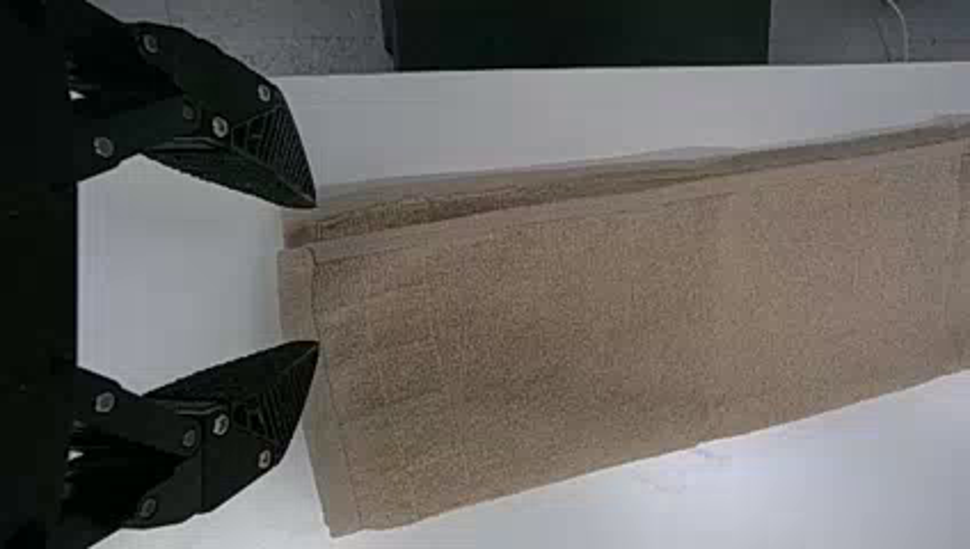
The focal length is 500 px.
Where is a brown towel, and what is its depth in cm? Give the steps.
Position in the image: (577, 319)
Edge pixels: (612, 162), (672, 449)
Apparent size = sqrt((672 - 612)**2 + (449 - 162)**2) = 293 px
True size ~ 16.9 cm
Distance = focal length * true size / apparent size = 500 * 16.9 / 293 = 28.8 cm
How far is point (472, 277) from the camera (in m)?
0.247
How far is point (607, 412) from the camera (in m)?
0.278
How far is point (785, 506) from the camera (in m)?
0.344
